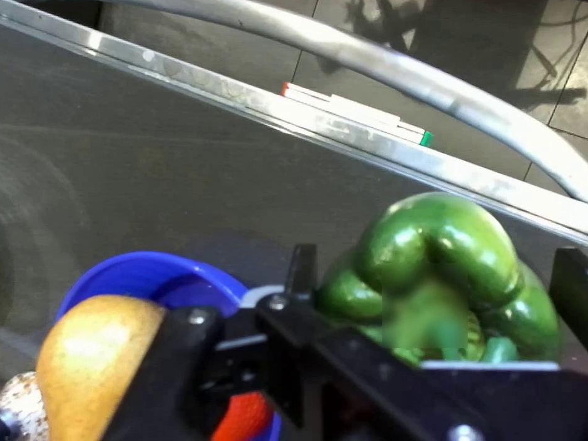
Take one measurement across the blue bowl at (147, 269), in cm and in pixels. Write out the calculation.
Real size ≈ 8.9 cm
Edges: (72, 286), (240, 283)
Apparent size = √((240 - 72)² + (286 - 283)²) = 168 px
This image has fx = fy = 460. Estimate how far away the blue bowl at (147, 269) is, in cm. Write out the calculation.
Depth = focal length × real size / apparent size = 460 × 8.9 / 168 = 24.4 cm
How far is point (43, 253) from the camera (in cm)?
30.3
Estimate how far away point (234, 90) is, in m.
0.295
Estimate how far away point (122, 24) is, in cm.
126.9
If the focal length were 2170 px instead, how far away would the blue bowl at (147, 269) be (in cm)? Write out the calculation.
Depth = focal length × real size / apparent size = 2170 × 8.9 / 168 = 115.0 cm
